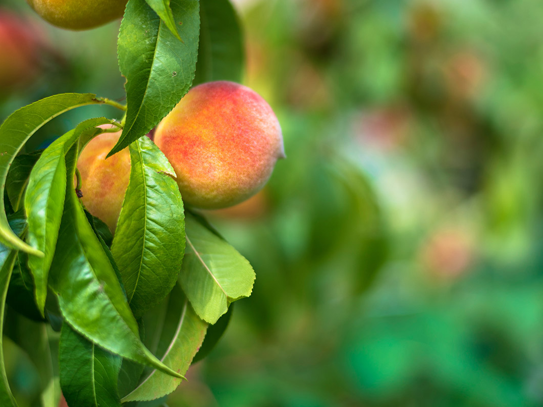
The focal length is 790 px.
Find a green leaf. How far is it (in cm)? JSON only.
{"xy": [50, 203], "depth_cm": 40.2}
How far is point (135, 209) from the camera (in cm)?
42.8
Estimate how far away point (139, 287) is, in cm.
43.4
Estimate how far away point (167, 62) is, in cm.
43.8
